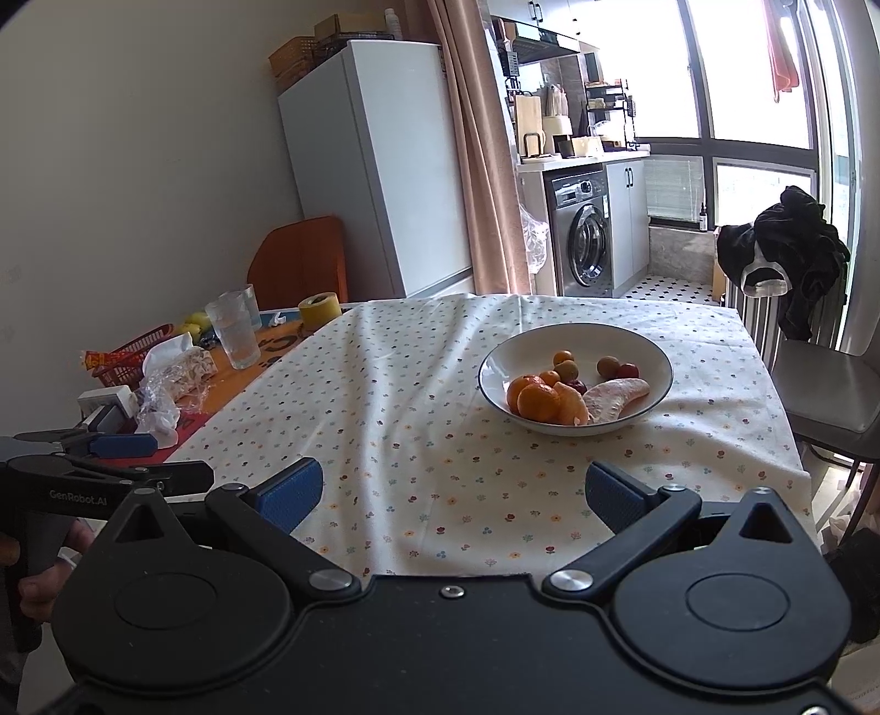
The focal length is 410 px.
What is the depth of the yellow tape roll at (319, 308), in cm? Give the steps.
Physical span ~ 8.0 cm
Edge pixels: (301, 318), (339, 304)
Span in pixels = sqrt((339 - 301)**2 + (318 - 304)**2) = 40 px
Depth = focal length * physical span / span in pixels = 410 * 8.0 / 40 = 82.0 cm
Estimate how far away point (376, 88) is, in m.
1.022
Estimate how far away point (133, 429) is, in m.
0.523
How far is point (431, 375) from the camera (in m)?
0.522
